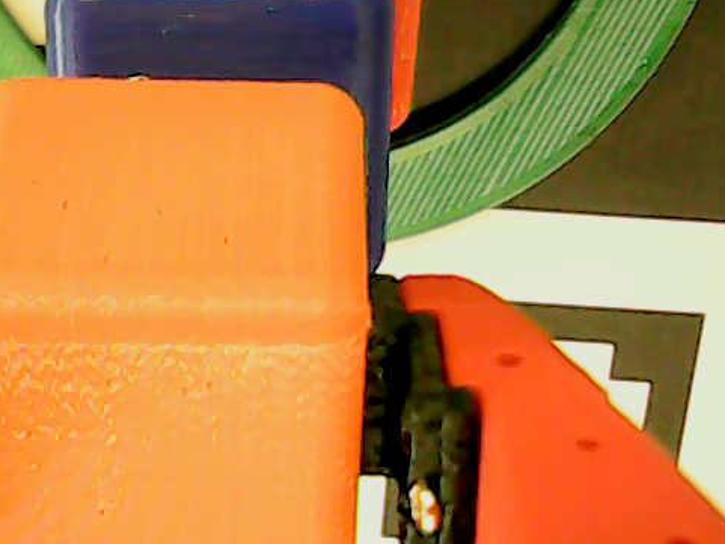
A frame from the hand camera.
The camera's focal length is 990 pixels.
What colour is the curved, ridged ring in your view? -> Green
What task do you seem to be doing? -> I seem to be moving a block at or over a ring-shaped target.
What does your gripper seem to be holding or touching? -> Apparently a dark blue block
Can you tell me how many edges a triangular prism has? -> A triangular prism has nine edges.
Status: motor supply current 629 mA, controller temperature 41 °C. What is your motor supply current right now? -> My motor supply current is 629 mA.
Tell me the distance from the camera to the spot at 146,333. -> About 0.103 m
